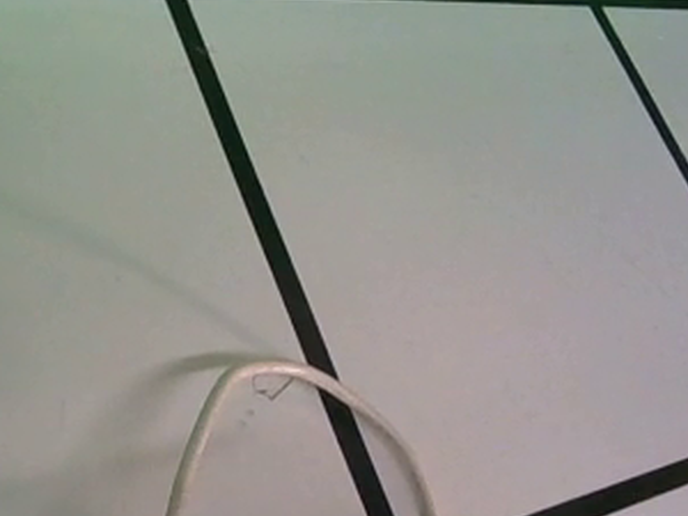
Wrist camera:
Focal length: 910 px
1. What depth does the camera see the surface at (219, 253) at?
Looks like 12.9 cm.
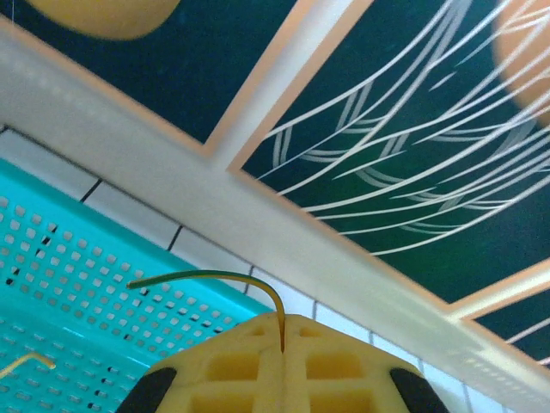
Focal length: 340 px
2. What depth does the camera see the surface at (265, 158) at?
Looks like 32.2 cm.
